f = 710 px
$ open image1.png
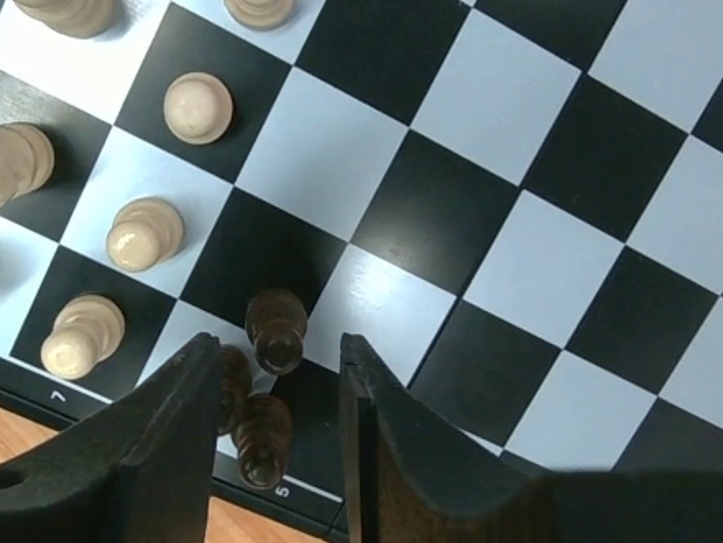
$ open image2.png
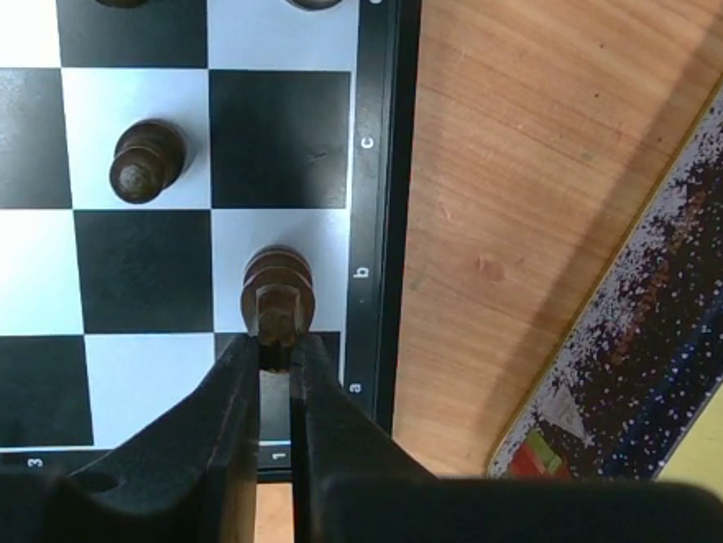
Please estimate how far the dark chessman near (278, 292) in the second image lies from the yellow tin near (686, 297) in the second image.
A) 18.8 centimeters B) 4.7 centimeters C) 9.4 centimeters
C)

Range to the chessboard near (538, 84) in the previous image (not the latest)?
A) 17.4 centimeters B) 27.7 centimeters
A)

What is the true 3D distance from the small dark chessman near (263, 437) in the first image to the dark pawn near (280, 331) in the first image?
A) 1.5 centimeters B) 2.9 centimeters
B)

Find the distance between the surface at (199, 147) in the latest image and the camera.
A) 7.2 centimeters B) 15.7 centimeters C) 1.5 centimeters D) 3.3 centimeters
B)

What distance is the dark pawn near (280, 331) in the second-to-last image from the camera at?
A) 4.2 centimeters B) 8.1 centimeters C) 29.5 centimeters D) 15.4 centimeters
D)

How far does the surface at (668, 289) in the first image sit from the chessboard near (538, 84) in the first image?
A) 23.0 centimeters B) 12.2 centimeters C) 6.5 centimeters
C)

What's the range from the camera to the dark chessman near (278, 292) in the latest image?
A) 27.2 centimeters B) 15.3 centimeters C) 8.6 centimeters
B)

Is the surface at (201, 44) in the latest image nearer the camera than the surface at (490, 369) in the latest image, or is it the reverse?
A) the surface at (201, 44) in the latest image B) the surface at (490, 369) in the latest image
A)

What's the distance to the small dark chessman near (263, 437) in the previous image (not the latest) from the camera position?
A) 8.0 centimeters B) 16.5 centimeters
B)

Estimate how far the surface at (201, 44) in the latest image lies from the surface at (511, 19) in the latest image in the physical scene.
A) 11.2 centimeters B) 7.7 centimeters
B)

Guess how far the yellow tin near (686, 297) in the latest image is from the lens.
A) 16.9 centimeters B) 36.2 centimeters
A)

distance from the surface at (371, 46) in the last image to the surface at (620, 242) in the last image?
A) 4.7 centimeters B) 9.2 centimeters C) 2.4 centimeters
B)

